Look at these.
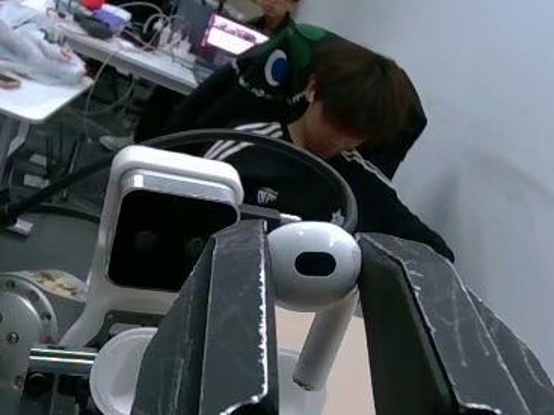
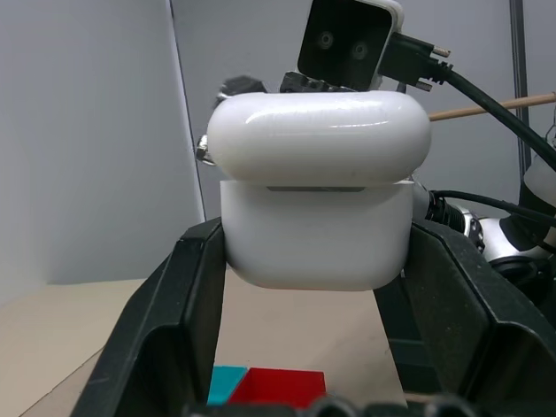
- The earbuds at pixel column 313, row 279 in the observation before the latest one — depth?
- 9.2cm
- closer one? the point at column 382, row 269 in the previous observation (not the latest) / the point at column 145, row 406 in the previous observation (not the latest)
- the point at column 145, row 406 in the previous observation (not the latest)
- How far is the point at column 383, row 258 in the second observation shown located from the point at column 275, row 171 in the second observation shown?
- 3.5cm
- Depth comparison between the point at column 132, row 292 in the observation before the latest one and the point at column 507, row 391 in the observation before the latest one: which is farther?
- the point at column 132, row 292 in the observation before the latest one
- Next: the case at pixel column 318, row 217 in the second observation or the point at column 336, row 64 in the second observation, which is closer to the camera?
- the case at pixel column 318, row 217 in the second observation
